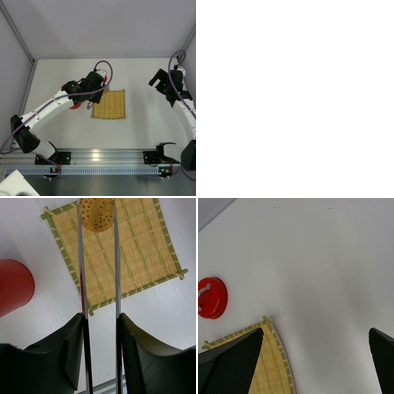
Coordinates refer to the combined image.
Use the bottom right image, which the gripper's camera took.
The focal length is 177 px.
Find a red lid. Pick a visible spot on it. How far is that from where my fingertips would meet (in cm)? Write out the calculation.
Where the fingertips would meet: at (314, 330), depth ≈ 14.9 cm
Red lid: at (210, 297), depth ≈ 43.4 cm
Forward = object depth − fingertip depth = 43.4 − 14.9 = 28.5 cm
Right of the fingertips ≈ -26.5 cm
Down from the fingertips ≈ -4.3 cm
Straight-line distance = √(forward² + right² + down²) = √(28.5² + (-26.5)² + (-4.3)²) = 39.2 cm
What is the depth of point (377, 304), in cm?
29.9
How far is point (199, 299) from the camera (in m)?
0.435
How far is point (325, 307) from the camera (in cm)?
33.6
